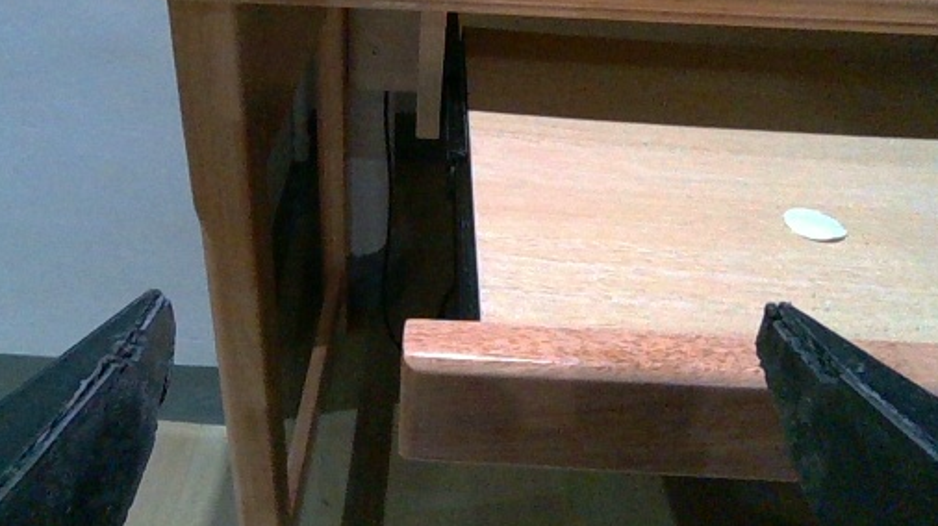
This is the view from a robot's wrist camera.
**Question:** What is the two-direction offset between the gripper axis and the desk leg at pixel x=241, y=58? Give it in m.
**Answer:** 0.089 m left and 0.072 m down

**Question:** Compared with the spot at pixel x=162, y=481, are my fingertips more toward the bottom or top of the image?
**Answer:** top

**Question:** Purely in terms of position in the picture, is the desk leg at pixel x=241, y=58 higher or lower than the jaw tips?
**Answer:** higher

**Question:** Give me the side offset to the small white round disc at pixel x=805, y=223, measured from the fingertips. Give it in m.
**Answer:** 0.164 m right

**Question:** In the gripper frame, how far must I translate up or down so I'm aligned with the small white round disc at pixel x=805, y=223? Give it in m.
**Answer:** 0.106 m down

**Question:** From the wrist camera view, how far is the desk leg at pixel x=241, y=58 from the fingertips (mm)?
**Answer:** 305 mm

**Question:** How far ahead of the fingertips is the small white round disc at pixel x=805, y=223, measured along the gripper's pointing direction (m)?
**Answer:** 0.181 m

